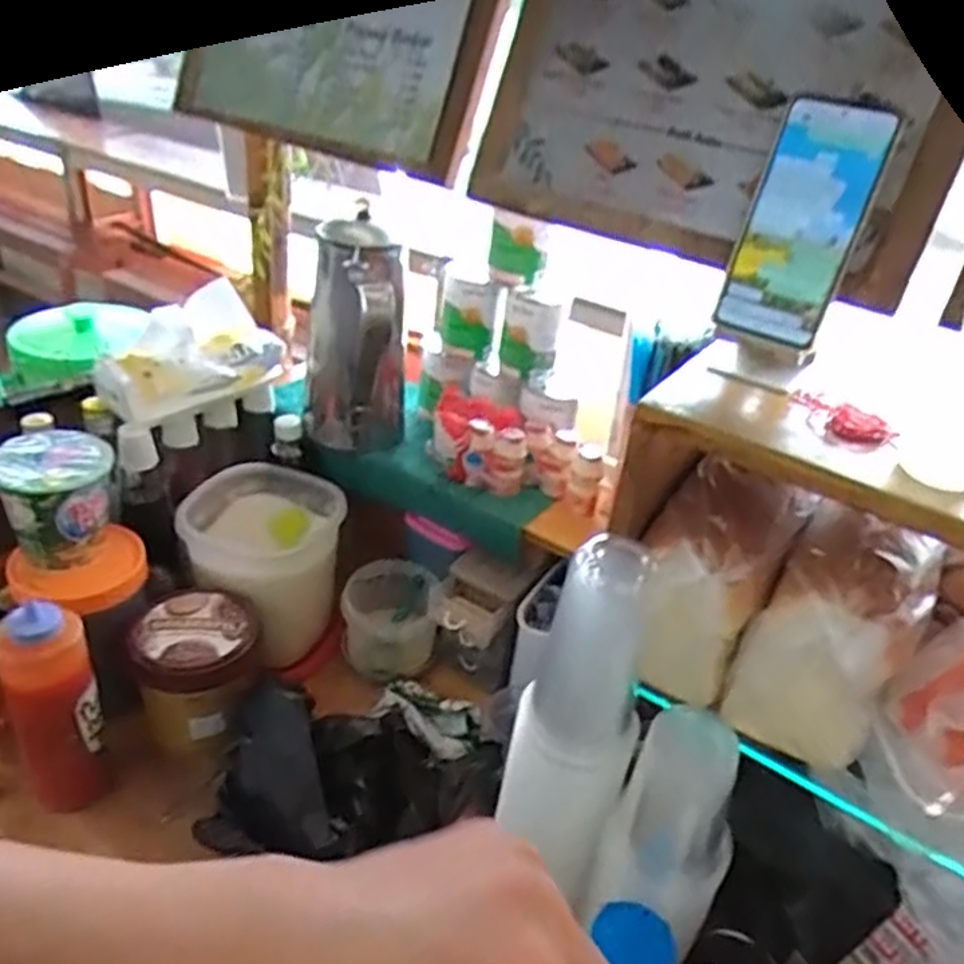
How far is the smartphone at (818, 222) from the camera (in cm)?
53.3
